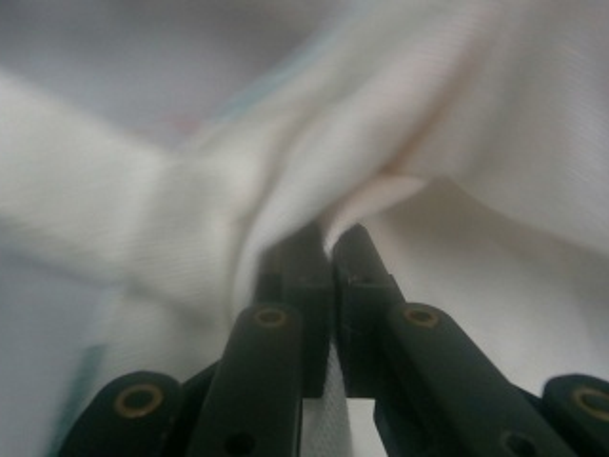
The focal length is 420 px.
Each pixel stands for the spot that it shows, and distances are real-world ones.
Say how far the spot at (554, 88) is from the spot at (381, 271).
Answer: 77 millimetres
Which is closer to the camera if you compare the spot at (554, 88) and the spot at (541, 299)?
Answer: The spot at (554, 88)
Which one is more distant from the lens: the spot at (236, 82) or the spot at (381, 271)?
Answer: The spot at (236, 82)
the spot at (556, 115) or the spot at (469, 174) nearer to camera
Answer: The spot at (556, 115)
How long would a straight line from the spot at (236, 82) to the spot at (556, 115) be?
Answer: 115 millimetres
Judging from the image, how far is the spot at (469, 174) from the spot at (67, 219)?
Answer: 133 millimetres
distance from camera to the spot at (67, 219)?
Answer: 127 millimetres
